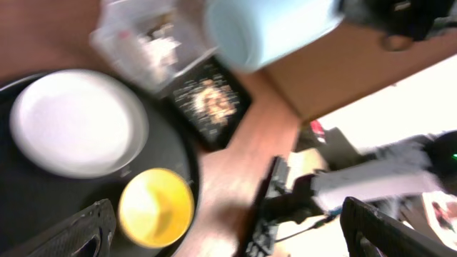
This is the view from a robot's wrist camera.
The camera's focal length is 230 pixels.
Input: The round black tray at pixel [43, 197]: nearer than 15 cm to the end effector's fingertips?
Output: no
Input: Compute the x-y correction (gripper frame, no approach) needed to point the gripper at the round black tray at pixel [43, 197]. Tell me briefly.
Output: You'd move 25.4 cm left and 15.2 cm down.
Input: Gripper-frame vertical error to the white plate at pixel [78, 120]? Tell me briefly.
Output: You'd move 8.4 cm down.
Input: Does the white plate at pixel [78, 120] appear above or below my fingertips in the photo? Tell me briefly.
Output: In the photo, the white plate at pixel [78, 120] is above the fingertips.
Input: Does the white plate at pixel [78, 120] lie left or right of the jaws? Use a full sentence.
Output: The lateral correction needed for the white plate at pixel [78, 120] is to the left.
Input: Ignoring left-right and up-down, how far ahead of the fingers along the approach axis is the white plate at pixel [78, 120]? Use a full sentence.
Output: Measured along the approach axis, the fingertips are short of the white plate at pixel [78, 120] by 28.1 cm.
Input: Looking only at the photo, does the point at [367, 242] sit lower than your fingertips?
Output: Yes.
